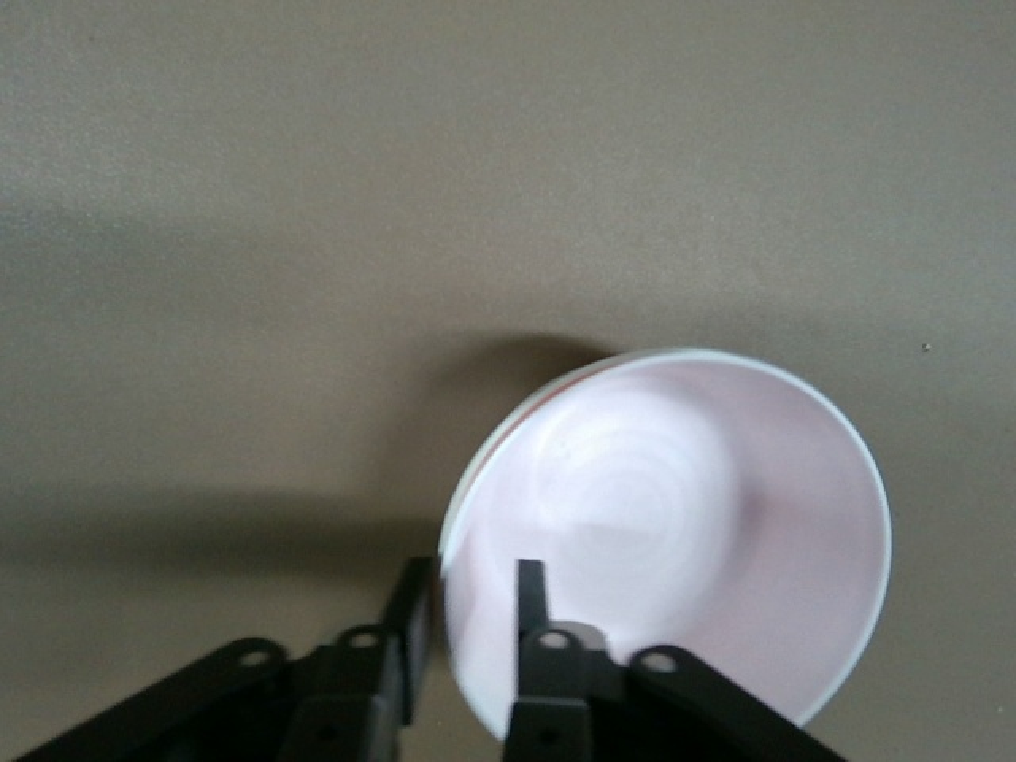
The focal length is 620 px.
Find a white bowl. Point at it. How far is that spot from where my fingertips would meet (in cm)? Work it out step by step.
Where the fingertips would meet: at (474, 620), depth ≈ 16.4 cm
White bowl: at (696, 499), depth ≈ 19.1 cm
Ahead = object depth − fingertip depth = 19.1 − 16.4 = 2.7 cm
Right of the fingertips ≈ 6.7 cm
Down from the fingertips ≈ -2.8 cm
Total distance = √(ahead² + right² + down²) = √(2.7² + 6.7² + (-2.8)²) = 7.7 cm
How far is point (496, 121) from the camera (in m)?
0.174
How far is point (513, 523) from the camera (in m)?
0.185
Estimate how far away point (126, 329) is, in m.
0.165
